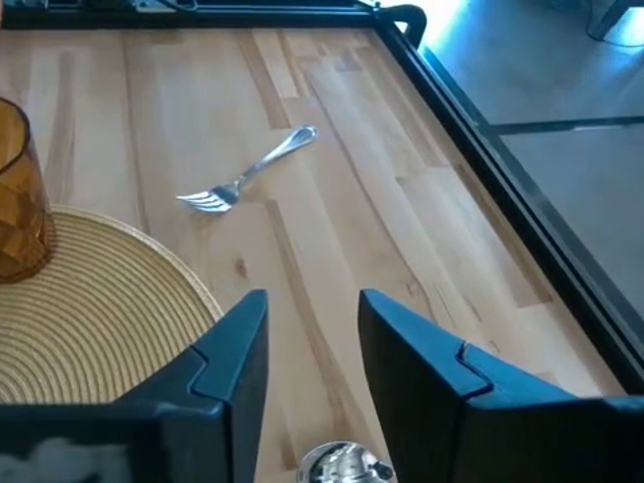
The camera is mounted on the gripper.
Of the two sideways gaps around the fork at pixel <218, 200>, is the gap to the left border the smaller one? yes
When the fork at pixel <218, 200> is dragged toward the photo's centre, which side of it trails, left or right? left
